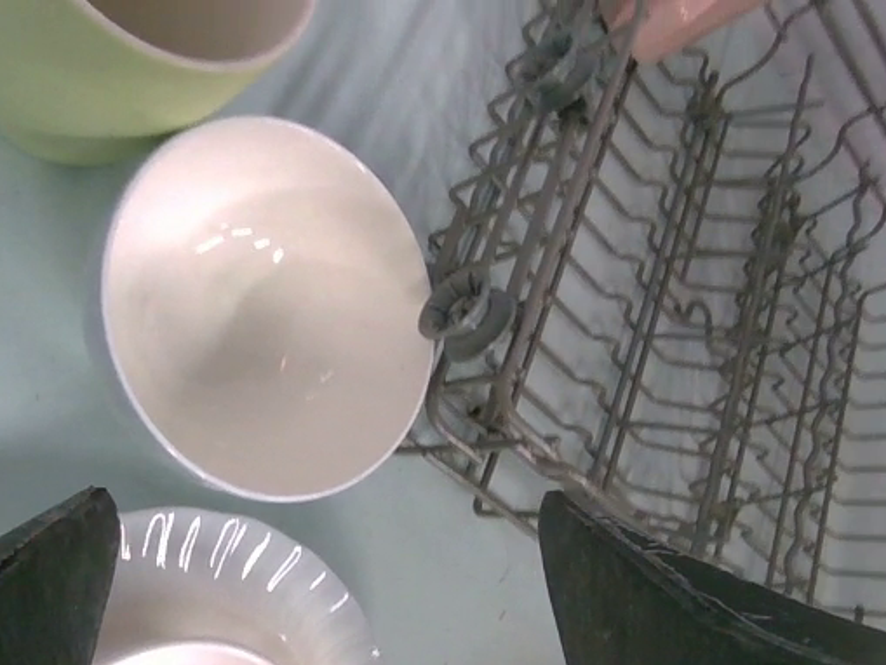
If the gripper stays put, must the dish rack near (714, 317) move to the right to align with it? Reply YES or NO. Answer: NO
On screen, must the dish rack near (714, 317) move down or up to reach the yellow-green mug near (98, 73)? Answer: Up
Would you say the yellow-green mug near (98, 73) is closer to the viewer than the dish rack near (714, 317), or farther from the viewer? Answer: Closer
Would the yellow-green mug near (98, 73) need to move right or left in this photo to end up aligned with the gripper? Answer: Right
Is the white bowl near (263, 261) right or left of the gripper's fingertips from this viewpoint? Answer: Left
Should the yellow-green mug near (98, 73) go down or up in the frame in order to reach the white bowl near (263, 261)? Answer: Down
